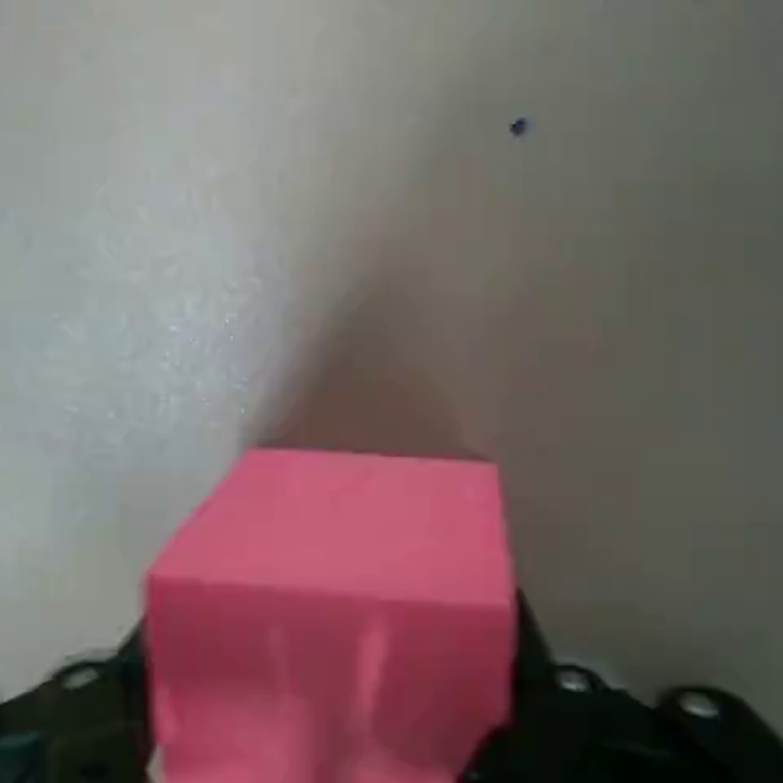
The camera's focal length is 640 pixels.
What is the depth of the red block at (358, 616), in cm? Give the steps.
Physical size ≈ 5.8 cm
Edge pixels: (147, 616), (513, 616)
Apparent size = 513 − 147 = 366 px
Distance = focal length × physical size / apparent size = 640 × 5.8 / 366 = 10.1 cm
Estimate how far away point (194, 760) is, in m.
0.107
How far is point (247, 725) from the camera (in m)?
0.105
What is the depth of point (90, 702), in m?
0.097
